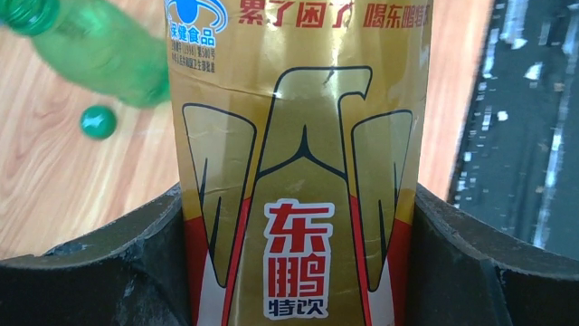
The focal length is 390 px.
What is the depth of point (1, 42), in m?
0.380
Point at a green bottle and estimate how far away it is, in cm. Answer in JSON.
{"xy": [99, 49], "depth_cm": 23.9}
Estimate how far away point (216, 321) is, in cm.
9.2
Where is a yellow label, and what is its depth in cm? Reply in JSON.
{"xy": [298, 22], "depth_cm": 7.3}
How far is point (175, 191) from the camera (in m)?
0.109
